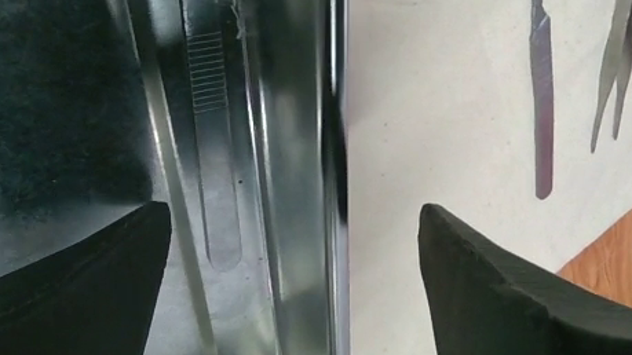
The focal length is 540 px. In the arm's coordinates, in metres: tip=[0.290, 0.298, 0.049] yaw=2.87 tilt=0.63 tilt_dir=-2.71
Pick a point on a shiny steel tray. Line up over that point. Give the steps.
Shiny steel tray: at (113, 13)
Spot straight below the gripper: (254, 175)
Error right in the image ≈ -0.034 m
Error up in the image ≈ 0.056 m
Image right, in the arm's axes = (cos(yaw), sin(yaw)) = (cos(2.87), sin(2.87)) = (-0.963, 0.268)
Image up, in the arm's axes = (-sin(yaw), cos(yaw)) = (-0.268, -0.963)
Move = error right · image right + error up · image up = -0.034 · (-0.963, 0.268) + 0.056 · (-0.268, -0.963) = (0.018, -0.063) m
Target = tip + move = (0.290, 0.298) + (0.018, -0.063) = (0.308, 0.235) m
Length of the move = √(0.018² + (-0.063)²) = 0.066 m
Already lined up (within 0.02 m)? 0.066 ≥ 0.02, so no
